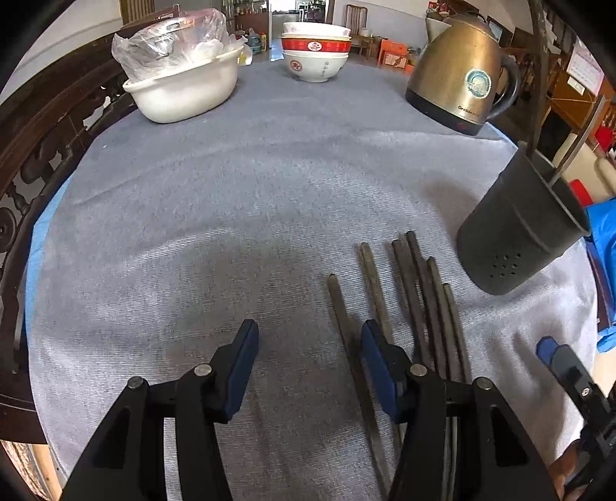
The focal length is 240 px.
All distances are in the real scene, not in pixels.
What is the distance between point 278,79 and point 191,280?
1.273ft

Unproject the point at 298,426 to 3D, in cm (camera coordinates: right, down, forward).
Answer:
(-0.4, 8.6, 10.6)

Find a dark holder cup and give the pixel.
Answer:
(520, 235)

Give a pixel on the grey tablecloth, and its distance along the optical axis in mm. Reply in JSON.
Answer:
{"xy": [231, 216], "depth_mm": 168}

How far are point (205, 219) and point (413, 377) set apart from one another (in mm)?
166

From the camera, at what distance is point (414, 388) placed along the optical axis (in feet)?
0.22

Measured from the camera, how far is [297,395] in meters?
0.11

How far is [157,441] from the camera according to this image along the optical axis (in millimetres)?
51

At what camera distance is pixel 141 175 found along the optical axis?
0.625 ft

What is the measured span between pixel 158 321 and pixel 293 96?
0.33m

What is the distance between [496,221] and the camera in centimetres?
11.8

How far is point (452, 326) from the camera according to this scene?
131 mm

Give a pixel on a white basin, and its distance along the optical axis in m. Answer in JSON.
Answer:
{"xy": [185, 89], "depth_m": 0.200}

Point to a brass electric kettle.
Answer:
(462, 77)

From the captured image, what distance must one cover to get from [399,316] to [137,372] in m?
0.17

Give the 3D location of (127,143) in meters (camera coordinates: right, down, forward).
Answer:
(-0.248, -0.168, 0.224)

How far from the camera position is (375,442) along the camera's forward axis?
0.10 m

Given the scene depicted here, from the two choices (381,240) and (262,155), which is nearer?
(381,240)

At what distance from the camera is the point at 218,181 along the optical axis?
0.19 m

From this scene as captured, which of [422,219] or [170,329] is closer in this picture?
[170,329]

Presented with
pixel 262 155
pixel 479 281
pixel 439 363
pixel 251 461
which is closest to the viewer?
pixel 251 461
